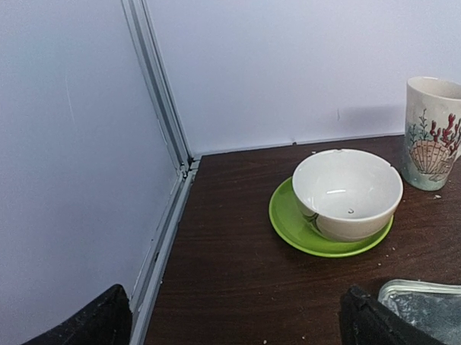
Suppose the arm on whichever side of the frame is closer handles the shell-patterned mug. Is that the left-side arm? no
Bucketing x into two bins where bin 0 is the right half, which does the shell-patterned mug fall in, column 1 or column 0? column 0
